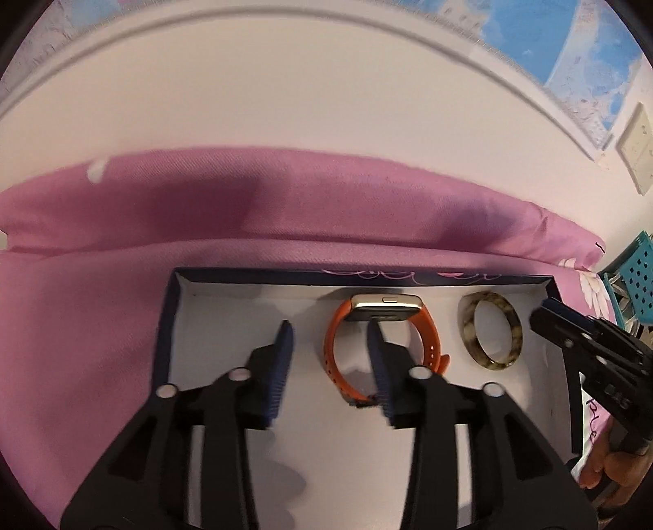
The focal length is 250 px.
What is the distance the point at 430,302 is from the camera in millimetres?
154

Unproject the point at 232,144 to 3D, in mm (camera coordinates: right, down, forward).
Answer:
(-65, -80, 146)

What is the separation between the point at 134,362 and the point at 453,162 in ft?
0.842

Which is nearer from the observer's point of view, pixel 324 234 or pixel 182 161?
pixel 182 161

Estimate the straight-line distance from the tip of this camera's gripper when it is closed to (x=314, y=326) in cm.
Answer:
0.9

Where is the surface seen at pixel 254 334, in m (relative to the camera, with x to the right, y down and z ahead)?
(-0.039, 0.038, 0.126)

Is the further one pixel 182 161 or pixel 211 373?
pixel 182 161

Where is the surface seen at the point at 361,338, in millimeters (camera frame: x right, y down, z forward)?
(19, 43, 137)

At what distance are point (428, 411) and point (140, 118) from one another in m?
0.219

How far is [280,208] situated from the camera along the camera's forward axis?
0.168 metres

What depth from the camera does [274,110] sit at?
132mm

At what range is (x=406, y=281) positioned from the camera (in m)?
0.136

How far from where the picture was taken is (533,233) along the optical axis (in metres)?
0.213

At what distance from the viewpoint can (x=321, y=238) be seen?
7.47 inches

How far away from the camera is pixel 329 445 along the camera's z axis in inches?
4.08

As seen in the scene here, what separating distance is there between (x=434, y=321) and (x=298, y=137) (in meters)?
0.150

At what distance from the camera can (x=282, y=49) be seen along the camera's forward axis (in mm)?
98

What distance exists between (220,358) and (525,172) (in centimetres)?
28.4

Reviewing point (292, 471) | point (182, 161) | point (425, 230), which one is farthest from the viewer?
point (425, 230)

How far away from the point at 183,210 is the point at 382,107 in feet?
0.500

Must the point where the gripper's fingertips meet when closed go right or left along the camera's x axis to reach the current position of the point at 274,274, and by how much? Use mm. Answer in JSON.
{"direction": "left", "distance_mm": 26}

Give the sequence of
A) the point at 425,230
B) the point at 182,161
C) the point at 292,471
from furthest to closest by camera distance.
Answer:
1. the point at 425,230
2. the point at 182,161
3. the point at 292,471

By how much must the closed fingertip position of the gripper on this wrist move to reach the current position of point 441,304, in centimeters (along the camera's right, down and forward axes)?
(7.6, -0.7, 2.5)

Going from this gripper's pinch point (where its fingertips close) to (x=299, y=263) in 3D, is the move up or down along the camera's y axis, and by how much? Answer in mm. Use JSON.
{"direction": "up", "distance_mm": 34}

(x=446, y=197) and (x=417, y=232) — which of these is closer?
(x=446, y=197)

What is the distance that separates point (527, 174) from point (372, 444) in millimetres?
256

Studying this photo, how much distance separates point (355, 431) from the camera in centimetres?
10.9
